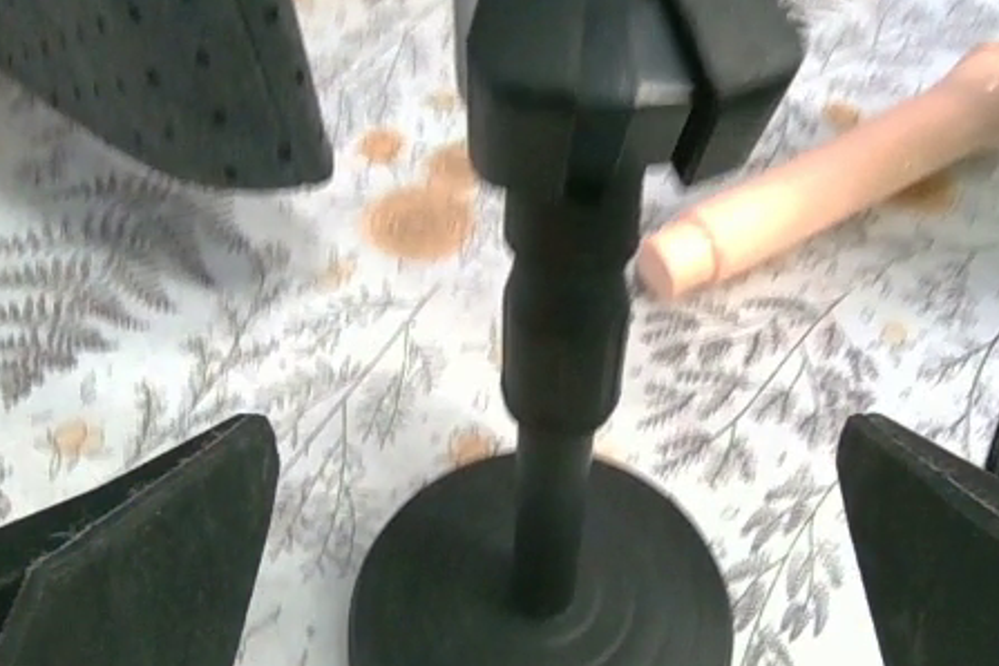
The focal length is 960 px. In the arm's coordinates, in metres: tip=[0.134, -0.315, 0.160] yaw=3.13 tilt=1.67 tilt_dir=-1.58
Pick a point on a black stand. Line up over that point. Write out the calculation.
Black stand: pixel (541, 600)
Where the gripper would land: (562, 423)
Error right in the picture ≈ 0.001 m
Error up in the picture ≈ 0.036 m, after correcting for the viewing angle (in raw pixels, the point is below the landing spot)
Picture right, in the arm's axes = (cos(yaw), sin(yaw)) = (cos(3.13), sin(3.13)) = (-1.000, 0.012)
Picture up, in the arm's axes = (-sin(yaw), cos(yaw)) = (-0.012, -1.000)
Move = error right * picture right + error up * picture up = 0.001 * (-1.000, 0.012) + 0.036 * (-0.012, -1.000) = (-0.001, -0.036) m
New position = tip + move = (0.134, -0.315) + (-0.001, -0.036) = (0.133, -0.351) m
Length of the move = sqrt((-0.001)^2 + (-0.036)^2) = 0.036 m
Lined up to begin with (within 0.02 m)? 0.036 >= 0.02, so no
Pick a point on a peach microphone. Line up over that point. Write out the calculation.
Peach microphone: pixel (988, 103)
Where the gripper would land: (562, 423)
Error right in the picture ≈ 0.189 m
Error up in the picture ≈ 0.268 m
Picture right, in the arm's axes = (cos(yaw), sin(yaw)) = (cos(3.13), sin(3.13)) = (-1.000, 0.012)
Picture up, in the arm's axes = (-sin(yaw), cos(yaw)) = (-0.012, -1.000)
Move = error right * picture right + error up * picture up = 0.189 * (-1.000, 0.012) + 0.268 * (-0.012, -1.000) = (-0.192, -0.266) m
New position = tip + move = (0.134, -0.315) + (-0.192, -0.266) = (-0.058, -0.581) m
Length of the move = sqrt((-0.192)^2 + (-0.266)^2) = 0.328 m
Lined up to begin with (within 0.02 m)? 0.328 >= 0.02, so no
